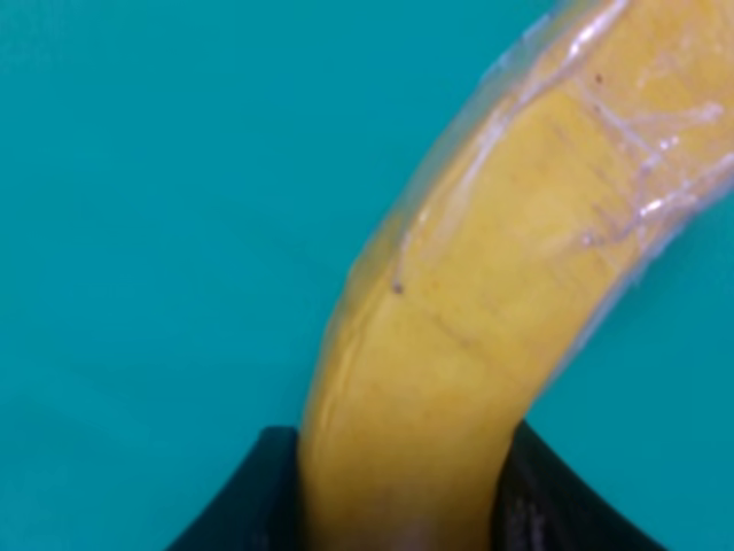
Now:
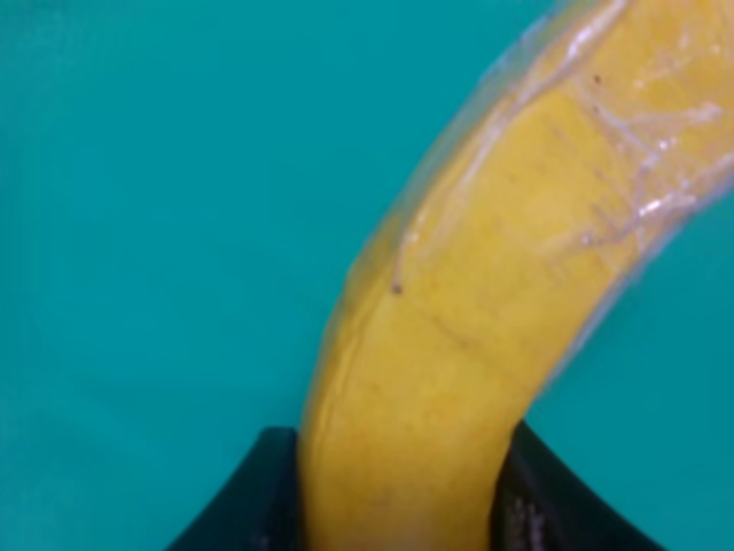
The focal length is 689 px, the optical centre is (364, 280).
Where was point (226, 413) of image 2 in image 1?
[229, 392]
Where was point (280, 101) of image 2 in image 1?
[266, 33]
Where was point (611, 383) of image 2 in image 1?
[660, 338]
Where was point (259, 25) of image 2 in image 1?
out of view
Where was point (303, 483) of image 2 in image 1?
moved
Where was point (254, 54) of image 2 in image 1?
out of view
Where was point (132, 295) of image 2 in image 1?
[114, 267]
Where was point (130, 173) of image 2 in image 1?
[100, 128]
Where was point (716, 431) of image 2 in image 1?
out of view
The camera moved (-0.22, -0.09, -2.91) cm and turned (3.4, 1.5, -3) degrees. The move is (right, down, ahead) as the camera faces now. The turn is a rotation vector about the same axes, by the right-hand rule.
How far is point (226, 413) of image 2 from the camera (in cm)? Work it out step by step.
Match in image 1: (229, 392)
Lens distortion: small
With the camera's turn undone = (229, 392) rotated by (-3.4, -1.5, 3) degrees = (202, 427)
Disparity in x = 202 - 226 = -24 px
Pixels from centre = 202 - 364 = -162 px
Depth = (focal length * move right - pixels from centre * move ahead) / disparity = (689 * (-0.22) - (-162) * (-2.91)) / (-24) = (-151.58 - 471.42) / (-24) = -623 / (-24) = 26.0 cm
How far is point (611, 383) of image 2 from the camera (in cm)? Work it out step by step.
Match in image 1: (660, 338)
Lens distortion: small
With the camera's turn undone = (660, 338) rotated by (-3.4, -1.5, 3) degrees = (636, 394)
Disparity in x = 636 - 611 = 25 px
Pixels from centre = 636 - 364 = 272 px
Depth = (focal length * move right - pixels from centre * move ahead) / disparity = (689 * (-0.22) - 272 * (-2.91)) / 25 = (-151.58 - (-791.52)) / 25 = 639.94 / 25 = 25.6 cm
